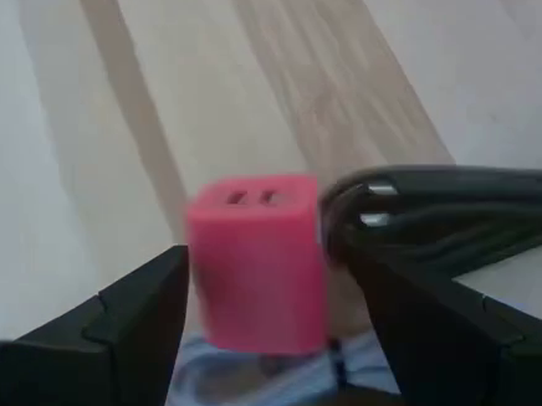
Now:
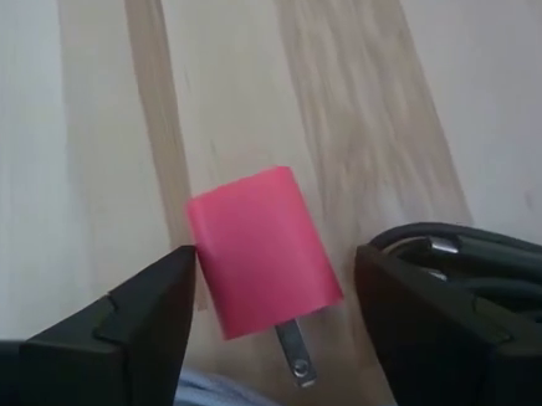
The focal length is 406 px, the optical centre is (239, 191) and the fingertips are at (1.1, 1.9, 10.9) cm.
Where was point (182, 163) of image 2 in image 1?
[169, 154]
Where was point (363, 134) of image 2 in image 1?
[330, 88]
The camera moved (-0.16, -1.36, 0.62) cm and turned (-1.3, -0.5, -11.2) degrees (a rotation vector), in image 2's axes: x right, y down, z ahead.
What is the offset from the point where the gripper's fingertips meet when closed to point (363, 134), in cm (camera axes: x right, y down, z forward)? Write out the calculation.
Match in image 1: (330, 88)
Lens distortion: small
Without the rotation = (330, 88) rotated by (1.3, 0.5, 11.2) degrees = (354, 98)
Shift in y = 98 - 134 = -36 px
Pixels from centre = 98 - 191 = -93 px
Depth = (focal length × move down - pixels from centre × move ahead) / shift = (406 × (-1.36) - (-93) × 0.62) / (-36) = (-552.16 - (-57.66)) / (-36) = -494.5 / (-36) = 13.7 cm
Right of the camera = (x - centre x) × depth / focal length = (363 - 239) × 13.7 / 406 = 4.2 cm
Down from the camera = (y - centre y) × depth / focal length = (134 - 191) × 13.7 / 406 = -1.9 cm
From the fingertips = (right, down, depth) - fingertips = (4.2, -1.9, 13.7) - (1.1, 1.9, 10.9) = (3.1, -3.8, 2.8) cm
Between the fingers? no
